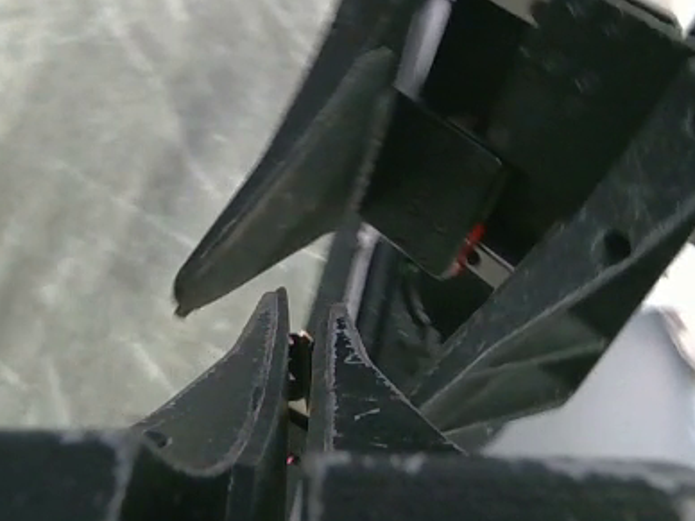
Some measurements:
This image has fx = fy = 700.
At what distance from the camera does point (x=88, y=407) appear? Tell me briefly.

Estimated at 11.4 inches.

Could you estimate how far point (x=486, y=226) is from the camera? Tell me briefly.

8.5 inches, roughly.

Estimate how far from the lens point (x=113, y=162) is. Tell me briefly.

Approximately 12.9 inches.

please estimate depth for point (x=393, y=355)
Tell me briefly.

Roughly 16.6 inches from the viewpoint.

From the camera's point of view, which is nearer: point (x=599, y=43) or point (x=436, y=215)? Answer in a sentence.

Point (x=599, y=43) is nearer.

So how far away from us is point (x=461, y=93) in this picture? Answer in a sentence.

Its depth is about 8.1 inches.

